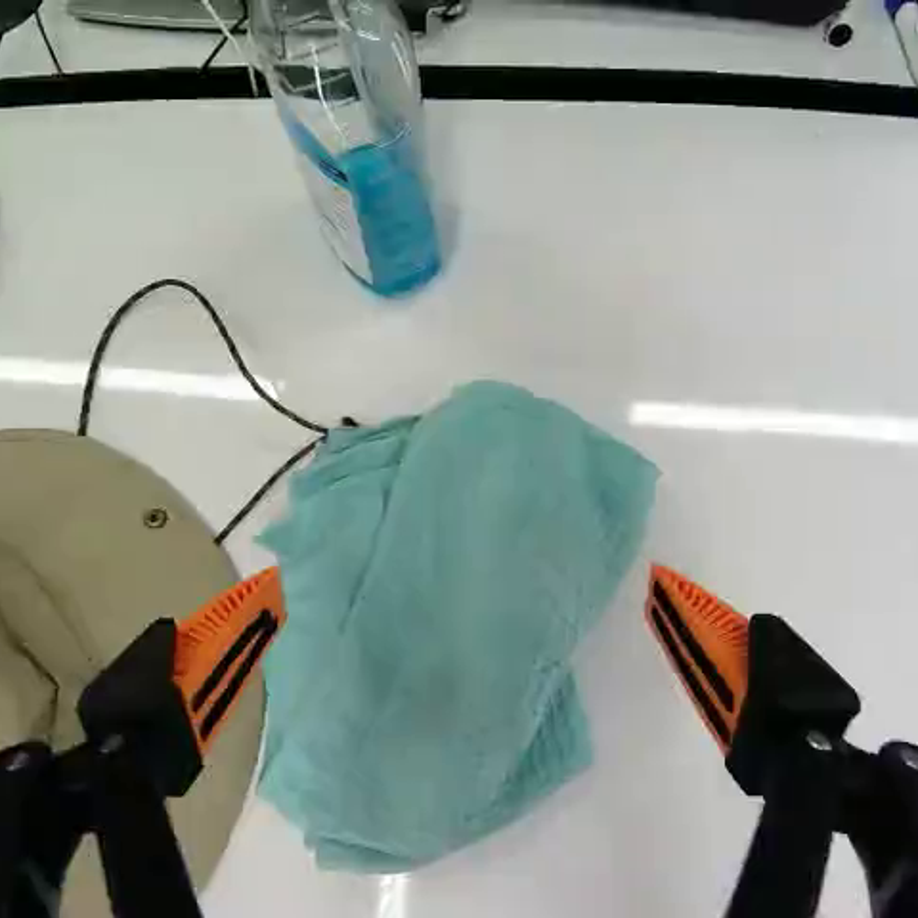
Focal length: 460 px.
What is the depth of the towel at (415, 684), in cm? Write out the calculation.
True size ≈ 26.1 cm
Edges: (370, 870), (490, 381)
Size in the image = √((490 − 370)² + (870 − 381)²) = 504 px
Depth = focal length × true size ÷ size in the image = 460 × 26.1 ÷ 504 = 23.8 cm
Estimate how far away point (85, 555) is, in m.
0.266
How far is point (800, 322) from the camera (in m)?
0.299
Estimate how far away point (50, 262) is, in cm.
32.1
